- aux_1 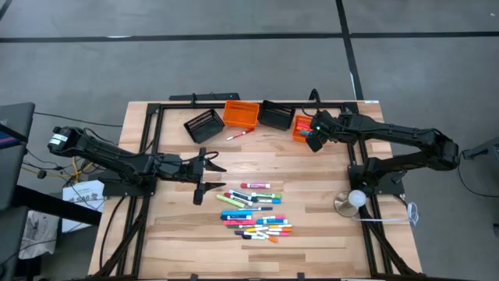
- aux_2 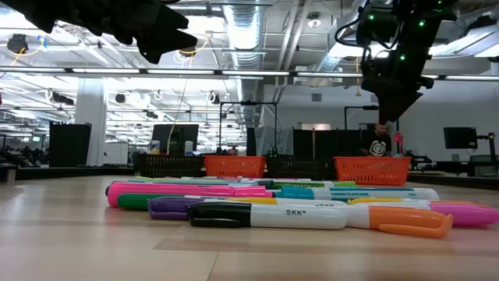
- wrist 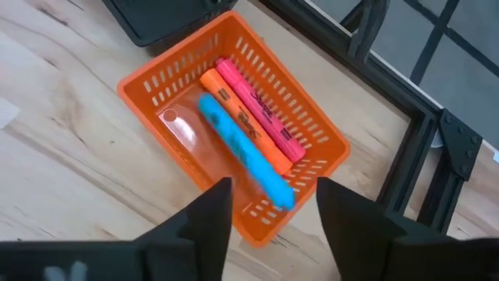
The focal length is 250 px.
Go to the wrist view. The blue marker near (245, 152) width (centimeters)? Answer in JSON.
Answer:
{"answer_cm": 1.8}
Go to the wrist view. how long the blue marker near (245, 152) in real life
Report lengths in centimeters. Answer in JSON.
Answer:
{"answer_cm": 12.0}
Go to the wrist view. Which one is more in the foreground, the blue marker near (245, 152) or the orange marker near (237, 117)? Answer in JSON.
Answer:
{"answer": "blue marker"}
